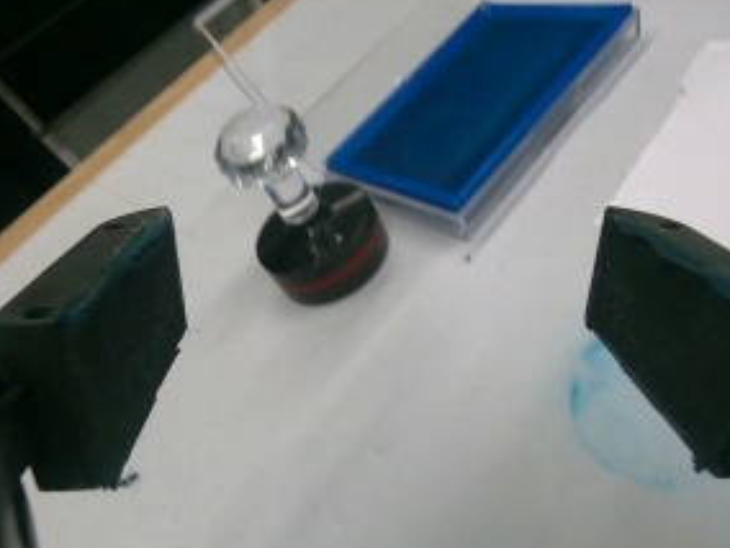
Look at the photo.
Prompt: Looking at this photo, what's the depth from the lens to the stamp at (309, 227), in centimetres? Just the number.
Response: 22.5

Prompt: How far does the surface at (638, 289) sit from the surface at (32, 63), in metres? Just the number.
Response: 1.699

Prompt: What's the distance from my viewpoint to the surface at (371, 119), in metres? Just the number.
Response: 0.274

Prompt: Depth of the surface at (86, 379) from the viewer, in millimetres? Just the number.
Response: 72

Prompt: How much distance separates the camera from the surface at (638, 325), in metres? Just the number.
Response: 0.094

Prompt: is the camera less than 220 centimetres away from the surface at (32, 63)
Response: yes

